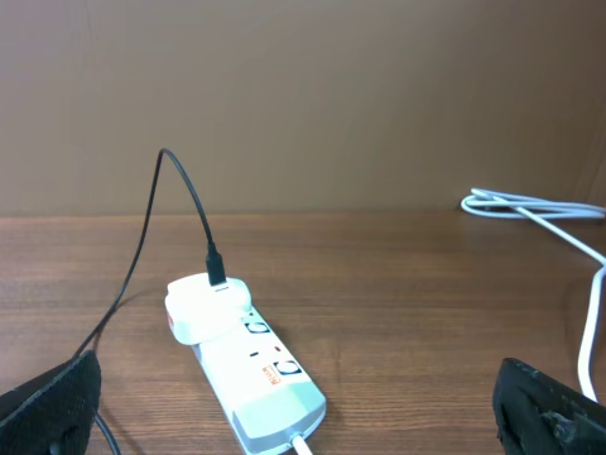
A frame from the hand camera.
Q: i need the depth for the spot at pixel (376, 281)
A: The depth is 18.5 in.
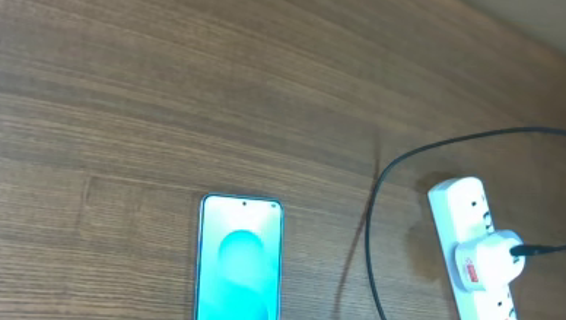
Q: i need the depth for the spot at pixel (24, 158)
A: The depth is 12.1 in.
